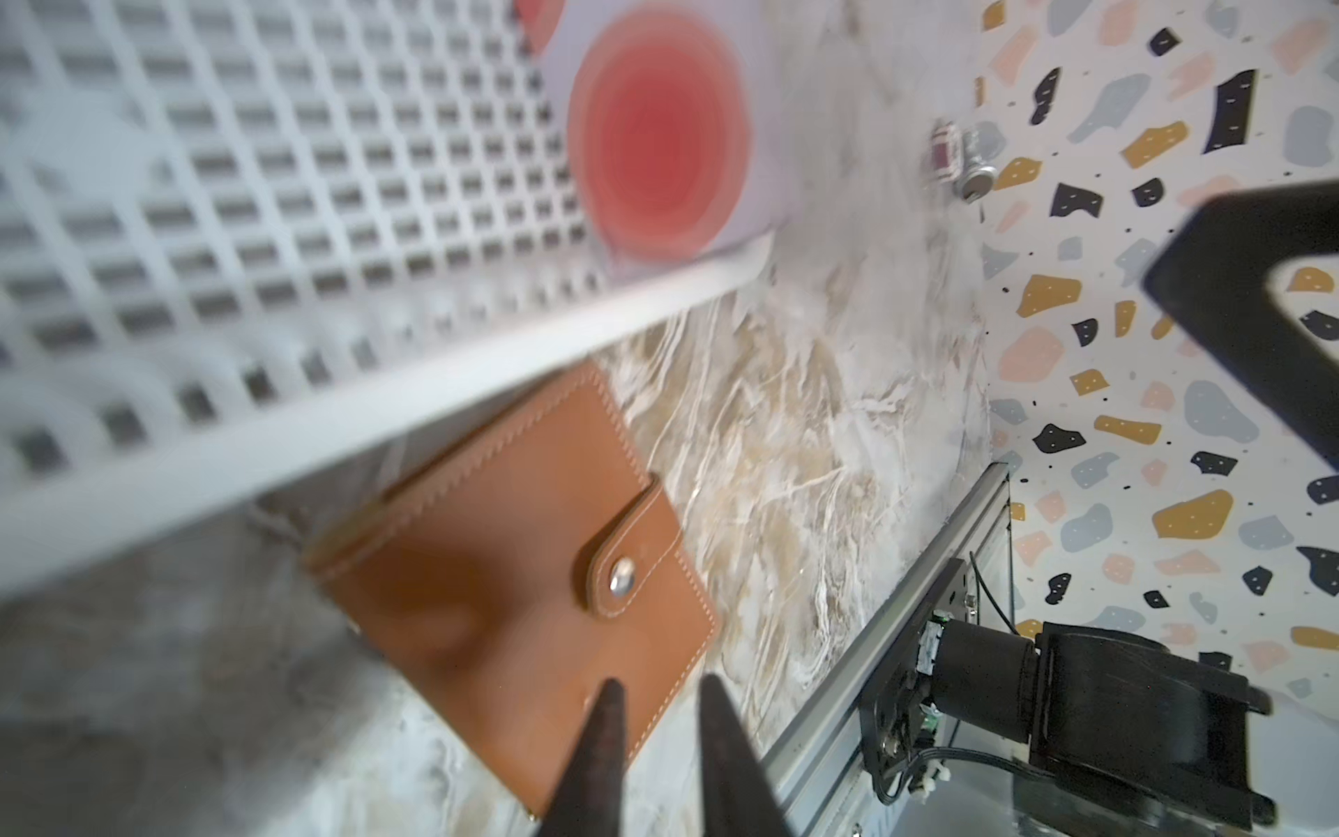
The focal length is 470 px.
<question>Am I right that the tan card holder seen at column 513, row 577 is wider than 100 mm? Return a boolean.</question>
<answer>false</answer>
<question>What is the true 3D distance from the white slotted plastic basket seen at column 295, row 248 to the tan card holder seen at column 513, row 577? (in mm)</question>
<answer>80</answer>
